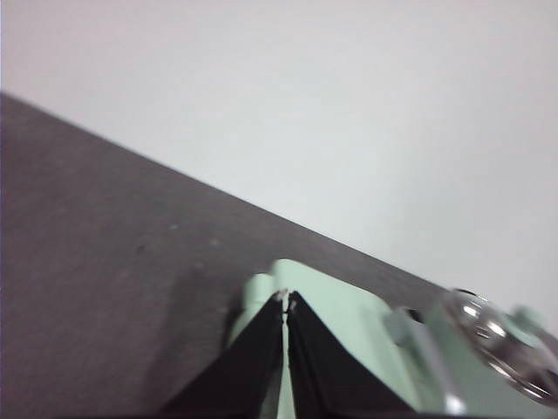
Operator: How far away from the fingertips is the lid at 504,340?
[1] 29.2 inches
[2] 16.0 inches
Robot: [2]
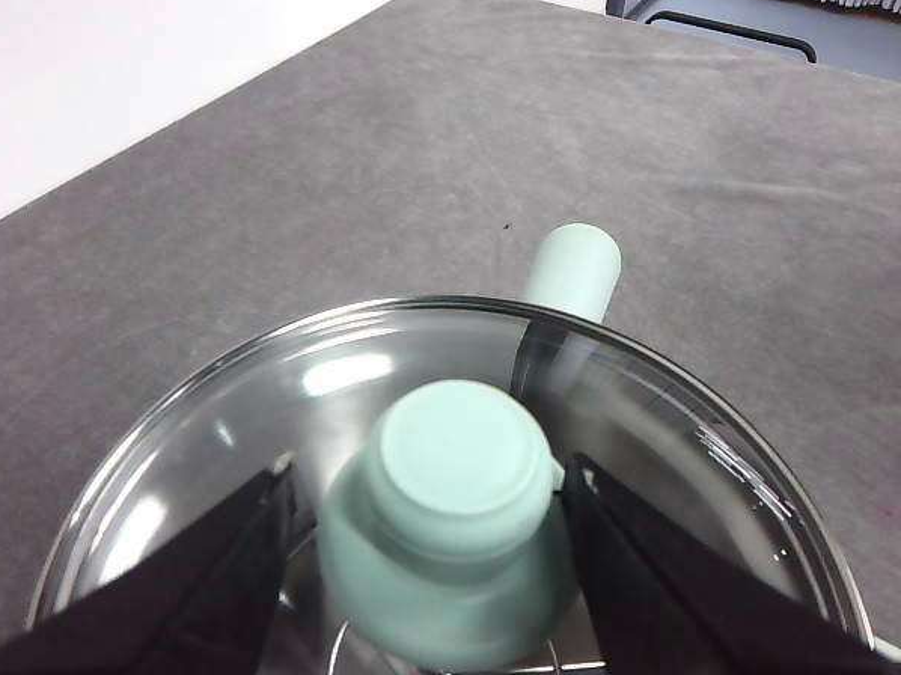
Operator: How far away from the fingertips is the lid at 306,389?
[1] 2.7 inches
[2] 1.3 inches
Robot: [1]
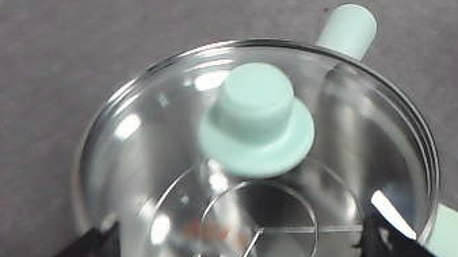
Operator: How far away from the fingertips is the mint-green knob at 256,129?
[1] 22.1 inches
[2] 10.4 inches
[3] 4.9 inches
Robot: [3]
